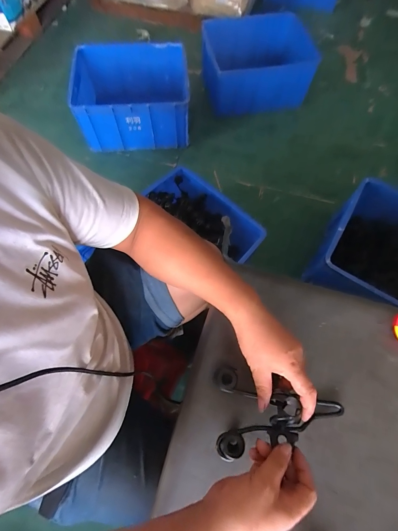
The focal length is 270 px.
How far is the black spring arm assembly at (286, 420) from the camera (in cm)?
37.6
